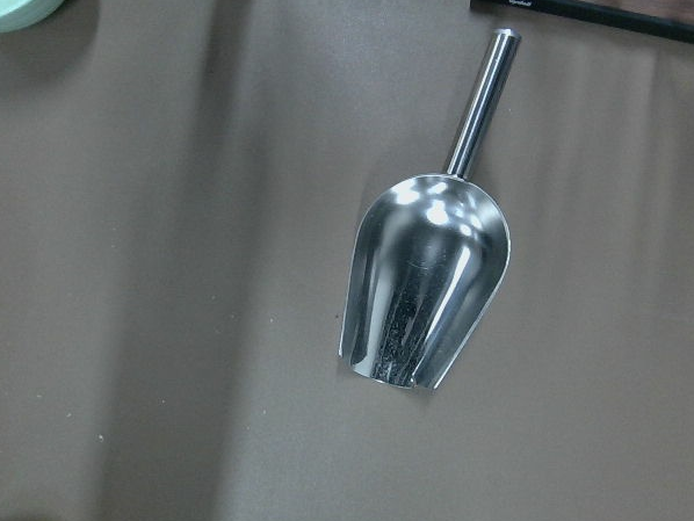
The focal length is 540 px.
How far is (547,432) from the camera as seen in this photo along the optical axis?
1.248 feet

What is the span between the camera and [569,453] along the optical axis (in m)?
0.381

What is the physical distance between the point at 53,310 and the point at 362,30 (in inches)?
11.44

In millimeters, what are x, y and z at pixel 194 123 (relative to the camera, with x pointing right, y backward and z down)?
(-106, -375, -96)

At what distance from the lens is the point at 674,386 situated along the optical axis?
385 mm

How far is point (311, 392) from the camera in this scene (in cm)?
37.5

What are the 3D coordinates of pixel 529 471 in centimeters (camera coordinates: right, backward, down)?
(13.0, -38.0, 15.0)

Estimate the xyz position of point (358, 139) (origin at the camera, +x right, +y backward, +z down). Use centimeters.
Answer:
(0.8, -37.9, -8.5)

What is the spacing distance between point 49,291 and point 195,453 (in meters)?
0.151

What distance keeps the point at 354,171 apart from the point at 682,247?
242 millimetres

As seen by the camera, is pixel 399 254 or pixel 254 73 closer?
pixel 399 254

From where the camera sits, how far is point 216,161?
375 millimetres

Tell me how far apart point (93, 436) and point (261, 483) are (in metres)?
0.121

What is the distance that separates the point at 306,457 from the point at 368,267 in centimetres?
14.2

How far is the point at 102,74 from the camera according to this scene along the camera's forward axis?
0.373 metres

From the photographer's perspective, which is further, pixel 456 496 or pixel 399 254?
pixel 456 496

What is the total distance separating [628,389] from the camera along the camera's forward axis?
0.383 meters

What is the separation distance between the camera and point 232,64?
37.7 cm

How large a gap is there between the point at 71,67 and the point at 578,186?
36.5cm

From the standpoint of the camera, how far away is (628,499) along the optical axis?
0.383m
